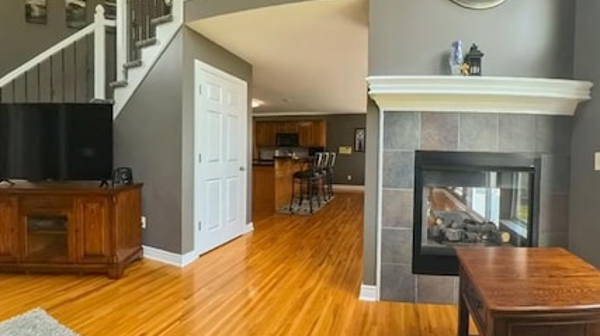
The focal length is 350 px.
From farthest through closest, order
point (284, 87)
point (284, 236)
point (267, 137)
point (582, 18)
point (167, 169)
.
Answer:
point (267, 137)
point (284, 87)
point (284, 236)
point (167, 169)
point (582, 18)

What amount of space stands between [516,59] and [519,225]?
119 centimetres

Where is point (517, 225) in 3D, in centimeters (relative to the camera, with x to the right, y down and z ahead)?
(159, 42, 233)

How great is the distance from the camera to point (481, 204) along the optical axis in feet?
7.88

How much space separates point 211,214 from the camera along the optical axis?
390 centimetres

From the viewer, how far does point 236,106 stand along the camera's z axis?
431 cm

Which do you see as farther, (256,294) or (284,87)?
(284,87)

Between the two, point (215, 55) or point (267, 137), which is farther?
point (267, 137)

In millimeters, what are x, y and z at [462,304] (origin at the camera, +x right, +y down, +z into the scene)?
(838, 693, 1693)

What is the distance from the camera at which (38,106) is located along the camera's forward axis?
3.46 meters

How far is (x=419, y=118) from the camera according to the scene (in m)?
2.38

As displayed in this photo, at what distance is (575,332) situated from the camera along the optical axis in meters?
1.16

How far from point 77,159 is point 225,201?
140cm

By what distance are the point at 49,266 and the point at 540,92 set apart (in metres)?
4.04

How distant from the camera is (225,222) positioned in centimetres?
417

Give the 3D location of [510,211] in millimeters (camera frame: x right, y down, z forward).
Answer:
(1546, 318, 2351)

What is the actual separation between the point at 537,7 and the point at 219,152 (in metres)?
3.24

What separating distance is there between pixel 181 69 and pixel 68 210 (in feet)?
4.92

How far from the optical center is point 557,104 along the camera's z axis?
6.94 feet

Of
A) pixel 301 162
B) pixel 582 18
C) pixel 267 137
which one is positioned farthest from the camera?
pixel 267 137

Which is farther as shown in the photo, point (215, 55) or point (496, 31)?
point (215, 55)

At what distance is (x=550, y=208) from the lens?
2.23 meters

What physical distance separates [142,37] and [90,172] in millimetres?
1899
